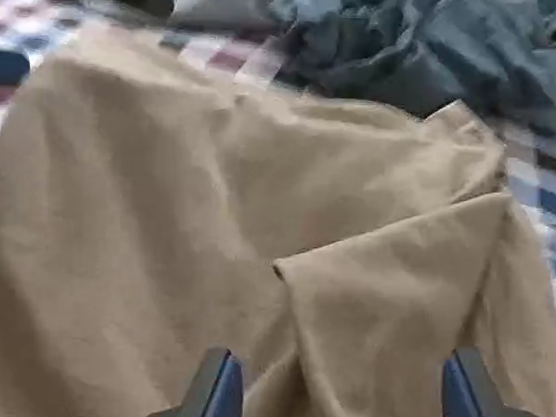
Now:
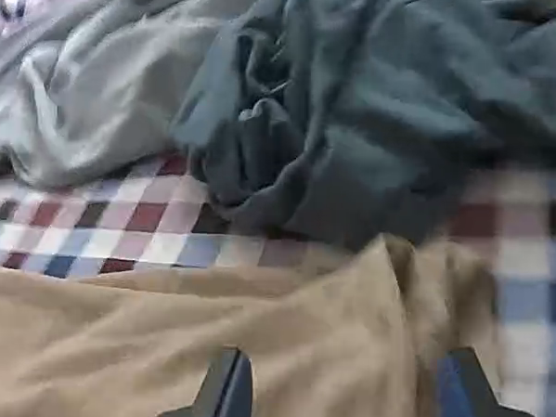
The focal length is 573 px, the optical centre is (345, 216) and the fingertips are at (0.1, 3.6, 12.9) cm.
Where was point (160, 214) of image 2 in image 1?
[241, 62]
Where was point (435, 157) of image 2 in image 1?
[476, 89]
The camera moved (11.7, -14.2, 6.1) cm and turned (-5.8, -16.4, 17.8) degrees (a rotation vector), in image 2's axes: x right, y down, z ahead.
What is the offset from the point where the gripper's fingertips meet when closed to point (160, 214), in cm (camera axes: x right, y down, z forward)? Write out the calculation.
Match in image 1: (241, 62)
Lens distortion: small
Without the rotation = (241, 62) rotated by (5.8, 16.4, -17.8) degrees = (352, 17)
Disparity in y = 17 - 214 = -197 px
Pixels from centre = 17 - 216 = -199 px
Depth = (focal length × move down - pixels from centre × move ahead) / disparity = (573 × (-14.2) - (-199) × 6.1) / (-197) = (-8136.6 - (-1213.9)) / (-197) = -6922.7 / (-197) = 35.1 cm
Right of the camera ≈ -11.8 cm
Down from the camera ≈ -0.2 cm
From the fingertips = (right, down, depth) - fingertips = (-11.8, -0.2, 35.1) - (0.1, 3.6, 12.9) = (-11.9, -3.8, 22.2) cm
Would closing now pinch that exact spot? no
